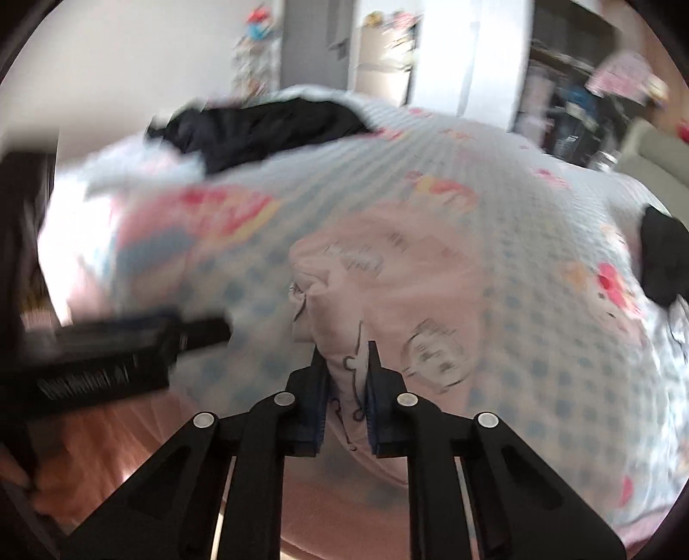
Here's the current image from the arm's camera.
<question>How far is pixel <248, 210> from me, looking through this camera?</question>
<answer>24.7 cm.</answer>
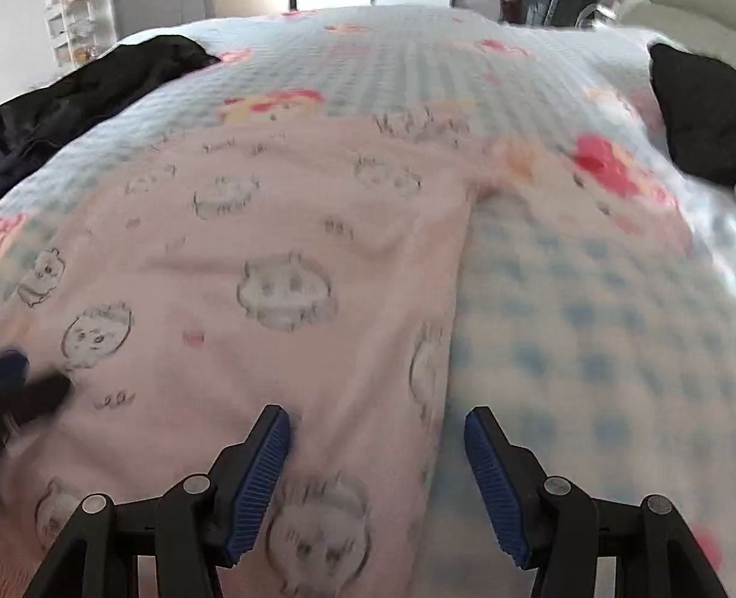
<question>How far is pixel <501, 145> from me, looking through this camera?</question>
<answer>25.2 cm.</answer>
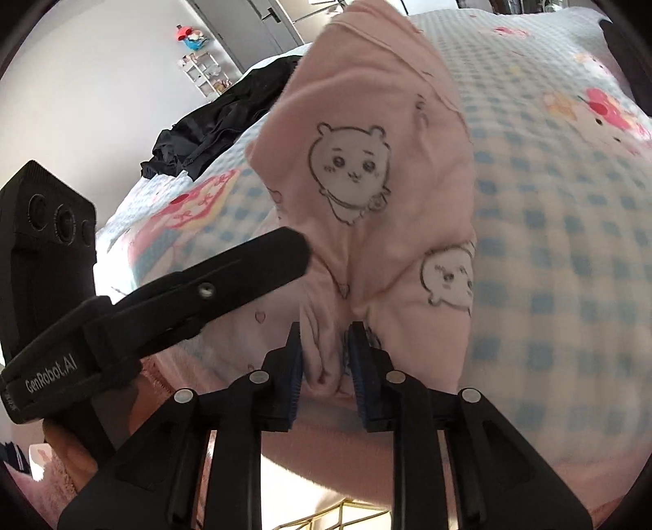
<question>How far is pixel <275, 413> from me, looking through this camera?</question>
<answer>6.5 cm.</answer>
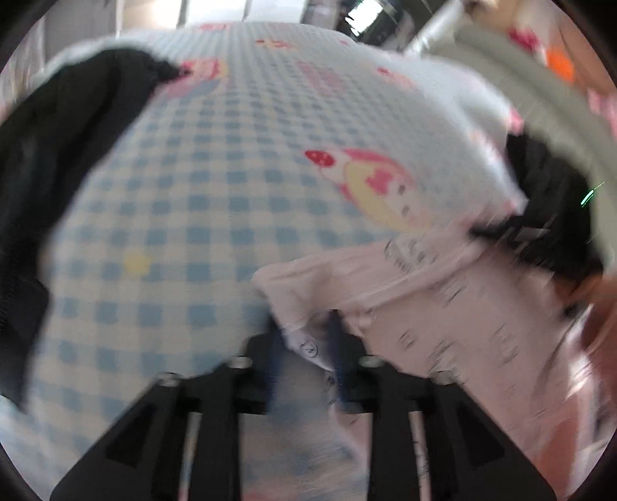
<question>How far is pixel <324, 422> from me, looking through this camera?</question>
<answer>9.2 cm.</answer>
